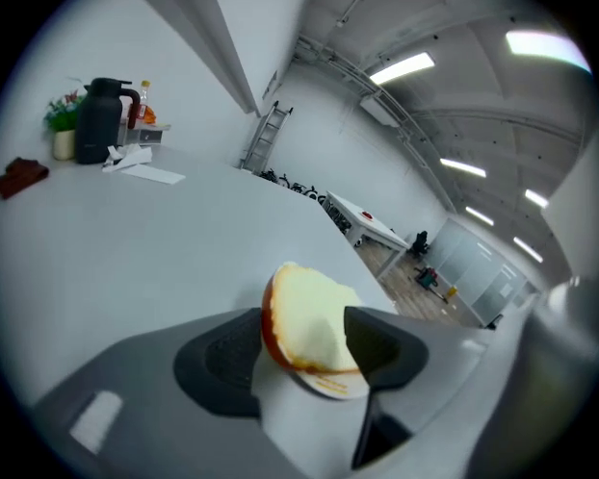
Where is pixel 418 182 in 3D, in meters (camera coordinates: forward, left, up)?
(3.664, -3.788, 1.814)

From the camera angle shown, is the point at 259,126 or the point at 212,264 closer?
the point at 212,264

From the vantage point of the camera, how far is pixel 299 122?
257.0cm

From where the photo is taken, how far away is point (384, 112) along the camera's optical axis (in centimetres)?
217.2

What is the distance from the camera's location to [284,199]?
50.3cm

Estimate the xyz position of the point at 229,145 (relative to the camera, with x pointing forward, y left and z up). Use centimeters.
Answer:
(174.9, 100.7, 134.7)

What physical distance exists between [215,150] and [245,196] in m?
1.60

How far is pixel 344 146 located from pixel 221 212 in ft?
11.91

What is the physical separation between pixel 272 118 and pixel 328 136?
1289mm

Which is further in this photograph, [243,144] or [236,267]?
[243,144]

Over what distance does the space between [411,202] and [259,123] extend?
4936mm

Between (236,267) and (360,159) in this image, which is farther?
(360,159)

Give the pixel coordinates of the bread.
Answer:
(308, 322)

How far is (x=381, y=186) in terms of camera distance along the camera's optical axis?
3.60 metres

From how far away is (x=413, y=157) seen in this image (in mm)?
3257

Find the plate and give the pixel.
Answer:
[333,385]

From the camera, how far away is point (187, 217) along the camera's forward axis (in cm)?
19.9

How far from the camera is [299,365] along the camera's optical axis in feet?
0.24

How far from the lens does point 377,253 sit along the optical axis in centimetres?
298.8
